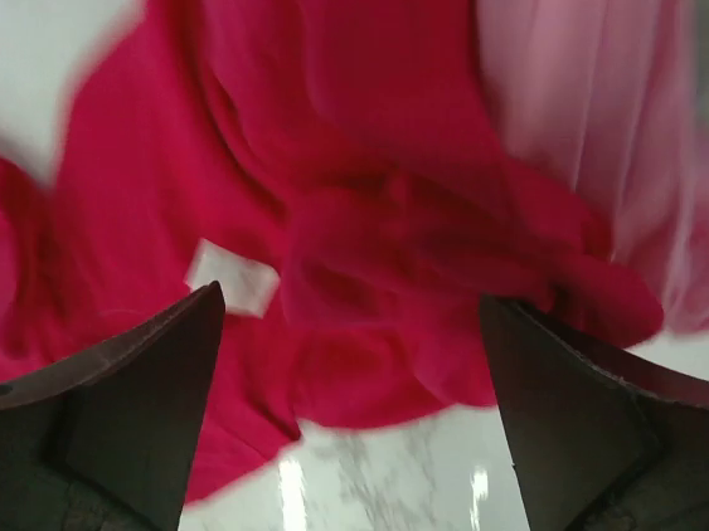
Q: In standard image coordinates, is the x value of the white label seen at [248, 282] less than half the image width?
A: yes
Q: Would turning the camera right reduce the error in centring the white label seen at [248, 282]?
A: no
